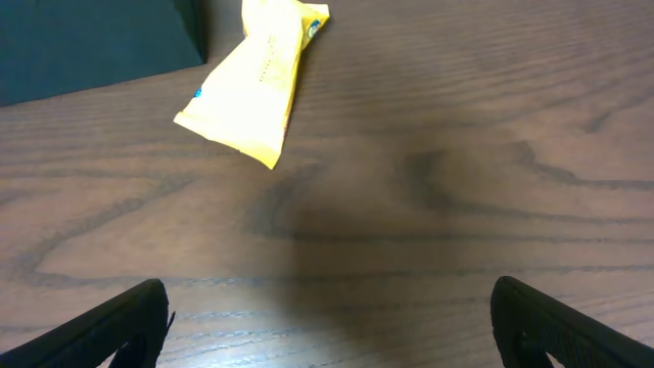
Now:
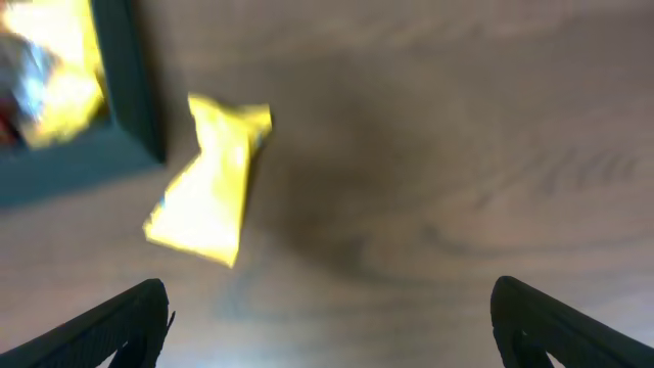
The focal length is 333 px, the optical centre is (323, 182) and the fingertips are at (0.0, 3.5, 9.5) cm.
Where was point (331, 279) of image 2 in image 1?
[392, 199]
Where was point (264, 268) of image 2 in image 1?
[309, 177]
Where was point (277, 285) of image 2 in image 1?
[324, 199]
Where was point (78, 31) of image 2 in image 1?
out of view
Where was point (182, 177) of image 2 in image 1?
[222, 61]
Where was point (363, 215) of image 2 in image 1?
[436, 127]
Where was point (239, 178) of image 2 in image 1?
[288, 67]
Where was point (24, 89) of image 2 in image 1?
out of view
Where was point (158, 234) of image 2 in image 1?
[188, 122]
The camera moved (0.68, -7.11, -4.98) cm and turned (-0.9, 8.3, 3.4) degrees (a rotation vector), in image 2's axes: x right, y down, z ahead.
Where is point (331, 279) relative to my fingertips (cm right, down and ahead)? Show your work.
In image 1: (392, 199)
Lens distortion: small
With the camera's turn undone = (392, 199) rotated by (0.9, -8.3, -3.4) degrees = (344, 191)
Shift in y = 191 - 279 = -88 px
Pixels from centre = 191 - 182 = 9 px
Depth = (focal length * move down - pixels from centre * move ahead) / shift = (333 * (-7.11) - 9 * (-4.98)) / (-88) = (-2367.63 - (-44.82)) / (-88) = -2322.81 / (-88) = 26.4 cm
Right of the camera = (x - centre x) * depth / focal length = (331 - 323) * 26.4 / 333 = 0.6 cm
Down from the camera = (y - centre y) * depth / focal length = (279 - 182) * 26.4 / 333 = 7.7 cm
Offset = (right, down, depth) - fingertips = (0.6, 7.7, 26.4) - (0.0, 3.5, 9.5) = (0.6, 4.2, 16.9) cm
Between the fingers? no
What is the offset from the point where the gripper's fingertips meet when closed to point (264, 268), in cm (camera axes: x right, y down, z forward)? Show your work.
In image 1: (309, 177)
Lens distortion: small
With the camera's turn undone = (309, 177) rotated by (0.9, -8.3, -3.4) degrees = (260, 174)
Shift in y = 174 - 268 = -94 px
Pixels from centre = 174 - 182 = -8 px
Depth = (focal length * move down - pixels from centre * move ahead) / shift = (333 * (-7.11) - (-8) * (-4.98)) / (-94) = (-2367.63 - 39.84) / (-94) = -2407.47 / (-94) = 25.6 cm
Right of the camera = (x - centre x) * depth / focal length = (264 - 323) * 25.6 / 333 = -4.5 cm
Down from the camera = (y - centre y) * depth / focal length = (268 - 182) * 25.6 / 333 = 6.6 cm
Offset = (right, down, depth) - fingertips = (-4.5, 6.6, 25.6) - (0.0, 3.5, 9.5) = (-4.5, 3.1, 16.1) cm
Between the fingers? no
